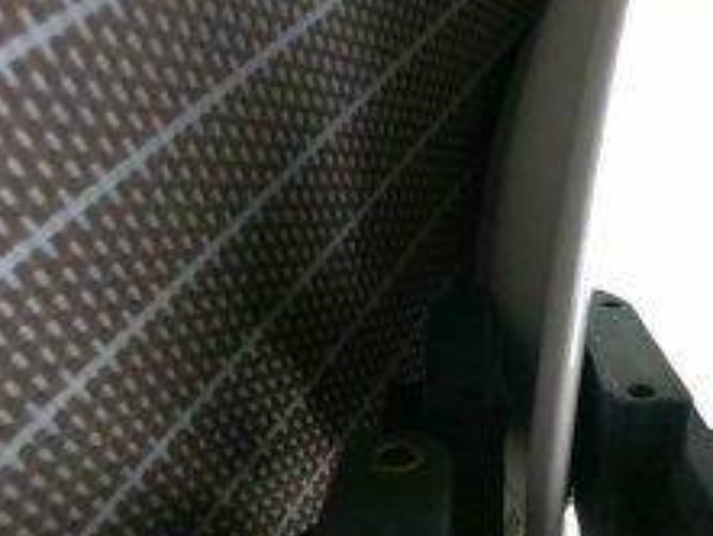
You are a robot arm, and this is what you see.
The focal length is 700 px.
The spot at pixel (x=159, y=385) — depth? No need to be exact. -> 8 centimeters
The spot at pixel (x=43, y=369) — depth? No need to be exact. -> 7 centimeters
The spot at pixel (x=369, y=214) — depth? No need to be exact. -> 10 centimeters
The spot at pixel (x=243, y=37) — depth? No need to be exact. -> 8 centimeters
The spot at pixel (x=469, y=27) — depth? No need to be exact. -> 11 centimeters
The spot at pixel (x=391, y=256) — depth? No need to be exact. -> 11 centimeters
